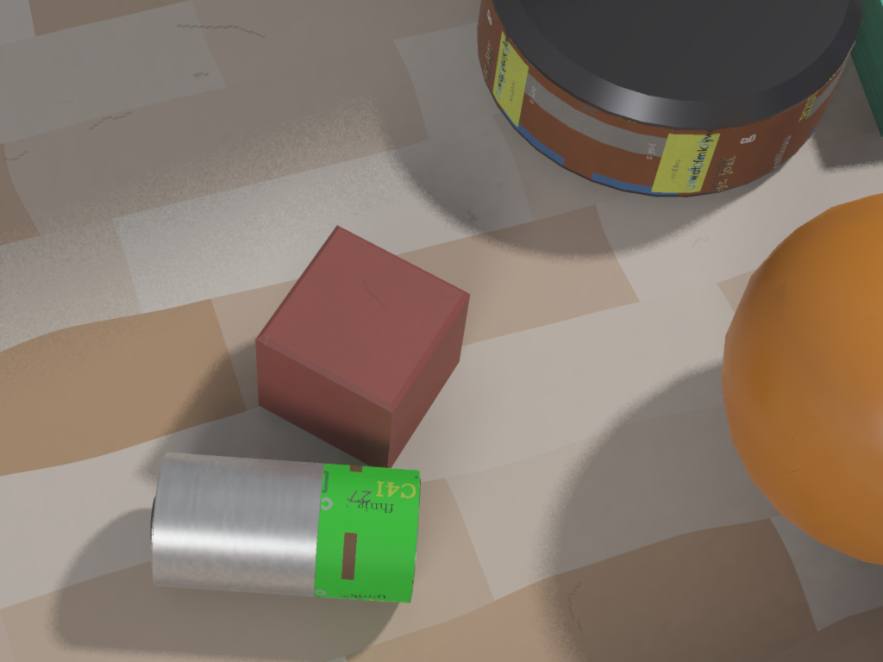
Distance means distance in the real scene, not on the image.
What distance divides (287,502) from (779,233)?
13.7 centimetres

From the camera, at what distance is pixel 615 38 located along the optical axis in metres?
0.387

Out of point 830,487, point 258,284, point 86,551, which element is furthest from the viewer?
point 258,284

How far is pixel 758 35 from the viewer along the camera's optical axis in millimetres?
390

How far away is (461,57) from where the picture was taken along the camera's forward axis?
0.426 meters

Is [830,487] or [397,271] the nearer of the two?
[830,487]

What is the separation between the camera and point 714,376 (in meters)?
0.388

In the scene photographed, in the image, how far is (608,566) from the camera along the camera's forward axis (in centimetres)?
36.5

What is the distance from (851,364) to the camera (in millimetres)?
321

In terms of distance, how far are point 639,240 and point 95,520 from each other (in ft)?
0.443

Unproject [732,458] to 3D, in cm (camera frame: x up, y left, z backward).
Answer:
(-2.7, -6.1, -37.9)

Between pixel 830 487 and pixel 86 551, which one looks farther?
pixel 86 551

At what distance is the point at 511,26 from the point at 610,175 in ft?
0.132

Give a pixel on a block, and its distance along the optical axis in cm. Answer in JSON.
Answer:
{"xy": [360, 348], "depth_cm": 35.1}

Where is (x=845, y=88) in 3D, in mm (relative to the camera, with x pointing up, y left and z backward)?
(58, -96, -429)

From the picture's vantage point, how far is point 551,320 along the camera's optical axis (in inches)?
15.45

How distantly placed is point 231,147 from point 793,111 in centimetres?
12.6

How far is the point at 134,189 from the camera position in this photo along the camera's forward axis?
40.2cm
